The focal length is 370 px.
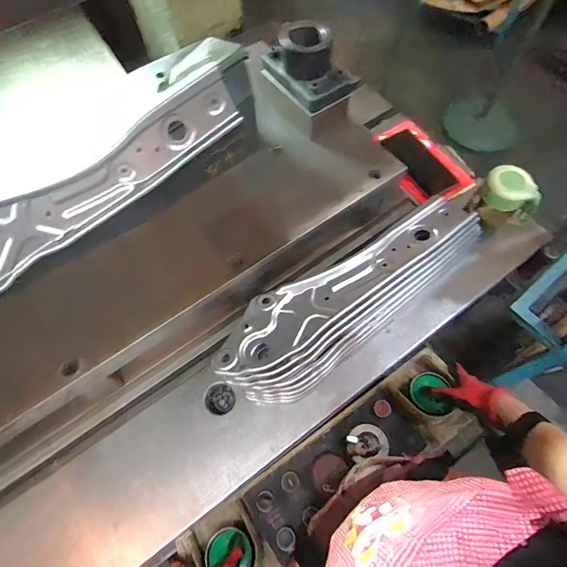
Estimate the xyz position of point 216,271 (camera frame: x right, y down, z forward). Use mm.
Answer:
(-95, -17, 527)

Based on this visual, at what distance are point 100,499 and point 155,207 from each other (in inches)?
15.75

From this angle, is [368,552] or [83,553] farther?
[83,553]

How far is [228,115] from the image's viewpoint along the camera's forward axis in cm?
48.2

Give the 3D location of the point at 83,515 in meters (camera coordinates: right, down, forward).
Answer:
(-0.265, 0.306, 0.488)

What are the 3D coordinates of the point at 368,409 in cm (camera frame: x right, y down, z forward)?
(15.2, 22.6, 66.3)

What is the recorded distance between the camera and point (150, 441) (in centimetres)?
53.5

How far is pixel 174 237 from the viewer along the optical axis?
0.511m

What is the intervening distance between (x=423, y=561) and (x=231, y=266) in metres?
0.390

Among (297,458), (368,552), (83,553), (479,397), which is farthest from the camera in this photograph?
(297,458)

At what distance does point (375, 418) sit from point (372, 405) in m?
0.023

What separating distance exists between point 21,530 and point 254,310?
41.0 centimetres

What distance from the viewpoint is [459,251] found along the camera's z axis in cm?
59.7

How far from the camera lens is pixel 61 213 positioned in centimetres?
44.8

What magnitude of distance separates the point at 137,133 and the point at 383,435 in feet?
1.979

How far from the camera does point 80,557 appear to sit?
466mm

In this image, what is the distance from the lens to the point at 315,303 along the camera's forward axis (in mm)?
512

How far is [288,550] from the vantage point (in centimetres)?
56.7

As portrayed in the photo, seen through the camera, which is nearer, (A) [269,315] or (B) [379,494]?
(B) [379,494]

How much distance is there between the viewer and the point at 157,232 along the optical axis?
50.4 cm

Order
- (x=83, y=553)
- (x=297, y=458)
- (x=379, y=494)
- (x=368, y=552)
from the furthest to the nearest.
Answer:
(x=297, y=458)
(x=83, y=553)
(x=379, y=494)
(x=368, y=552)

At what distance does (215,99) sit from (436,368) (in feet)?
1.904

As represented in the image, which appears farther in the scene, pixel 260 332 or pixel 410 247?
pixel 410 247
